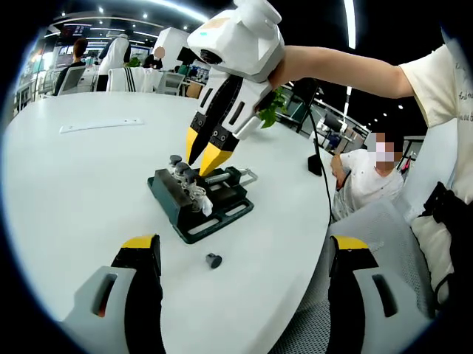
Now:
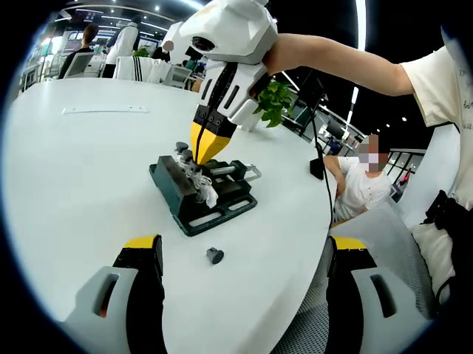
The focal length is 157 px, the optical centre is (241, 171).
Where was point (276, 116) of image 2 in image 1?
[270, 116]
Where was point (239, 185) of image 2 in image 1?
[234, 191]
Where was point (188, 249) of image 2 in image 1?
[188, 256]
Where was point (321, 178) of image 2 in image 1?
[319, 174]
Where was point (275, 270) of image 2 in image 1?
[273, 270]
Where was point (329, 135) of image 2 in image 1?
[327, 128]
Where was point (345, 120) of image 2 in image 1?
[342, 112]
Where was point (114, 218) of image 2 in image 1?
[119, 232]
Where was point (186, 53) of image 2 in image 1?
[178, 58]
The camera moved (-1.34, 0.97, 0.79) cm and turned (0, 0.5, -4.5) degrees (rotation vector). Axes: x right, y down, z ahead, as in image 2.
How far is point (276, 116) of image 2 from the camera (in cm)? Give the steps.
In image 1: (270, 116)
Lens distortion: small
With the camera's turn undone = (270, 116) rotated by (0, -0.5, 4.5) degrees = (273, 118)
Shift in x = 273 - 276 = -3 px, too small to triangulate
Estimated depth ≈ 66.0 cm
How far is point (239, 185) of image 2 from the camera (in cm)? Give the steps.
In image 1: (234, 191)
Lens distortion: small
With the camera's turn undone = (234, 191) rotated by (0, -0.5, 4.5) degrees = (231, 190)
Shift in x = 231 - 239 = -8 px, too small to triangulate
Estimated depth ≈ 26.6 cm
